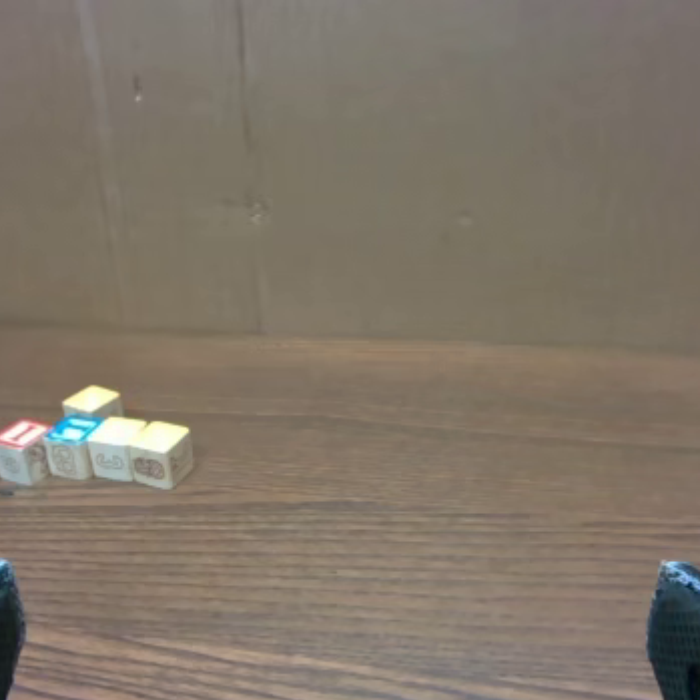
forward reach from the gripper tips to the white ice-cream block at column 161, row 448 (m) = 0.283
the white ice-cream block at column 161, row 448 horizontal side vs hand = left
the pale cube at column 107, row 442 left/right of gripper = left
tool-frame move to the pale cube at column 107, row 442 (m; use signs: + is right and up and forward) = (-0.148, -0.155, 0.290)
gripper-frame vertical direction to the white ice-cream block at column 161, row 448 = down
